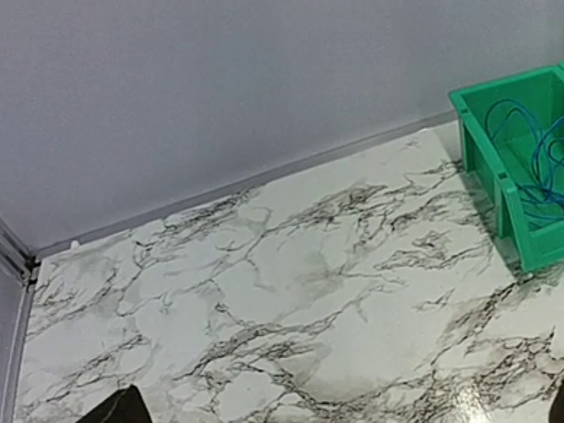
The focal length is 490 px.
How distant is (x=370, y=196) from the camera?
0.486m

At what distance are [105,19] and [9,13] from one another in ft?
0.340

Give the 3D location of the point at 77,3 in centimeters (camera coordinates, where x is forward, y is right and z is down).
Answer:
(41.8, -20.3, -19.4)

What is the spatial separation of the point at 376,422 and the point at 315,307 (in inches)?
4.64

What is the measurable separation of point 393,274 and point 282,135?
0.220 metres

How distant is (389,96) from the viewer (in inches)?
20.92

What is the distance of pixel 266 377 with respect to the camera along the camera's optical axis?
38.8cm

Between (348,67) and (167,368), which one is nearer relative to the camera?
(167,368)

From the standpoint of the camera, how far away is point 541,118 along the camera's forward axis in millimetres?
440

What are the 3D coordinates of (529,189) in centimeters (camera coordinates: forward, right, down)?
(42.0, 23.3, -1.8)

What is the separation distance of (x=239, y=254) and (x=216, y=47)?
208 millimetres

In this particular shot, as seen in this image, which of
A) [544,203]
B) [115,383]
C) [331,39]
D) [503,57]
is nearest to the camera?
[544,203]

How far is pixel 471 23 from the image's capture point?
1.560 ft

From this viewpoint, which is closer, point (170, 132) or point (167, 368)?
point (167, 368)

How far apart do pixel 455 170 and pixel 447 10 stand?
0.170 metres

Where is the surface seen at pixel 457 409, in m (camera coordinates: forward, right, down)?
(0.318, 0.122, 0.145)

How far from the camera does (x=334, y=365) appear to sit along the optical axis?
0.376m

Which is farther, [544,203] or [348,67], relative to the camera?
[348,67]

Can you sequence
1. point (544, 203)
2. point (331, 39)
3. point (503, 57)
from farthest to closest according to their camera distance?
point (503, 57), point (331, 39), point (544, 203)

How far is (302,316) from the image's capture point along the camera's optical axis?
0.418 m

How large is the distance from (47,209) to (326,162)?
1.182 ft

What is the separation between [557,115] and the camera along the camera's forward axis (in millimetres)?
425

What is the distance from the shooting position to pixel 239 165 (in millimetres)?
575
